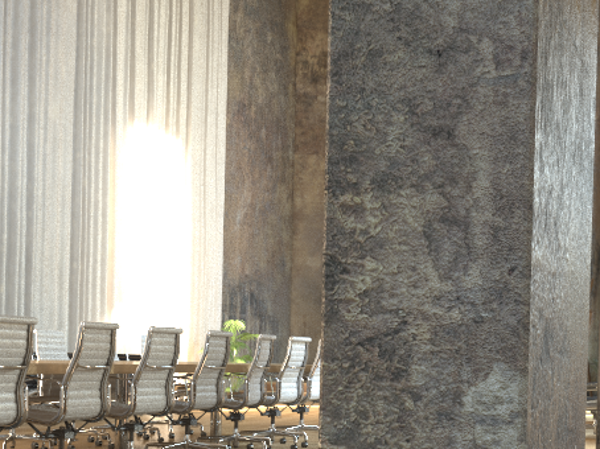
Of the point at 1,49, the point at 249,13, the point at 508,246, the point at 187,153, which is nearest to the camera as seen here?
the point at 508,246

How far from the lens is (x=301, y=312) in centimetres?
2530

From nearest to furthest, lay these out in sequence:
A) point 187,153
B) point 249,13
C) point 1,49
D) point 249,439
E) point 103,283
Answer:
point 249,439
point 1,49
point 103,283
point 187,153
point 249,13

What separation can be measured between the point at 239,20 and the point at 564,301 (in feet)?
67.7

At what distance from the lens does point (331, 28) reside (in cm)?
254

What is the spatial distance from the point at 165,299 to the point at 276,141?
6343mm

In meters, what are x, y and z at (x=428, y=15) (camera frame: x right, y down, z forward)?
(0.27, -0.43, 2.47)

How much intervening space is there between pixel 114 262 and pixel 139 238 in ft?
3.14

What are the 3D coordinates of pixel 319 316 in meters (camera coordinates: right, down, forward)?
(0.42, 2.01, 25.39)

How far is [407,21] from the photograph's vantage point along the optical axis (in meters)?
2.48

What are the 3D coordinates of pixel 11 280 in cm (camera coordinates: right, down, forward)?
(-371, 75, 1529)

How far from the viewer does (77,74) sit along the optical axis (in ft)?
56.1

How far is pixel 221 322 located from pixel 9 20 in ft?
26.1

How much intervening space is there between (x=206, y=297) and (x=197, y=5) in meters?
5.02

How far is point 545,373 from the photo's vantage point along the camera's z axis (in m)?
2.54

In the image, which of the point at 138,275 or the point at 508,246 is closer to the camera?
the point at 508,246

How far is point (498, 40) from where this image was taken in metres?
2.41

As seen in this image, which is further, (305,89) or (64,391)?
(305,89)

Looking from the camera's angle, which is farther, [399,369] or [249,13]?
[249,13]

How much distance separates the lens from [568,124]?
287cm

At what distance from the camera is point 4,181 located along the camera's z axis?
1523 centimetres

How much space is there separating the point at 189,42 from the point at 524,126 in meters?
18.5

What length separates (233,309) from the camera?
22.4m
